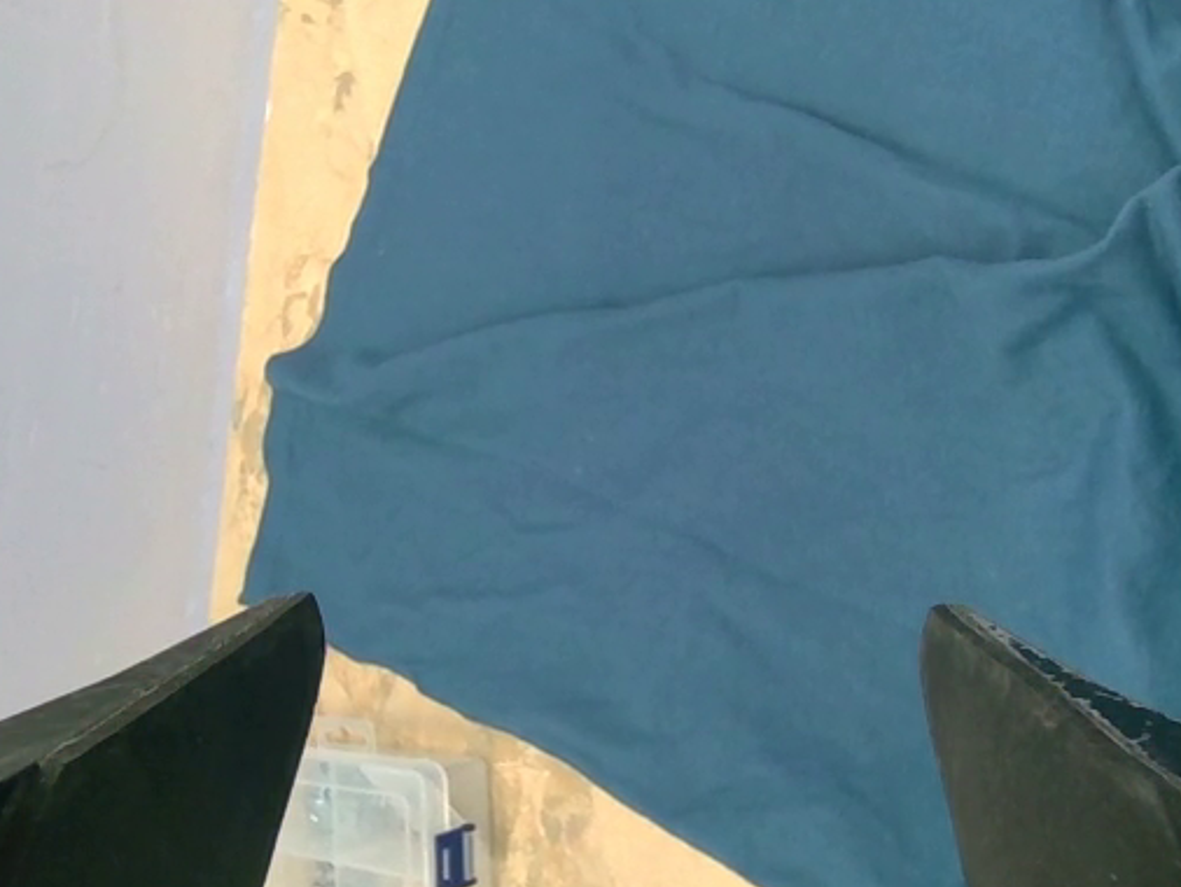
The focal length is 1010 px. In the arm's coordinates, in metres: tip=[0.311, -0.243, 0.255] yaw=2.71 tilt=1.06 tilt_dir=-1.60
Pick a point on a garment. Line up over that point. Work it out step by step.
Garment: at (864, 346)
Where the gripper would land: (1042, 584)
Gap right in the image ≈ -0.060 m
Gap up in the image ≈ 0.088 m
Image right, in the arm's axes = (cos(yaw), sin(yaw)) = (cos(2.71), sin(2.71)) = (-0.908, 0.418)
Image up, in the arm's axes = (-sin(yaw), cos(yaw)) = (-0.418, -0.908)
Move = gap right · image right + gap up · image up = -0.060 · (-0.908, 0.418) + 0.088 · (-0.418, -0.908) = (0.018, -0.105) m
Goal = tip + move = (0.311, -0.243) + (0.018, -0.105) = (0.329, -0.348) m
Distance to move = √(0.018² + (-0.105)²) = 0.107 m
Lined up before moving (within 0.02 m)? 0.107 ≥ 0.02, so no
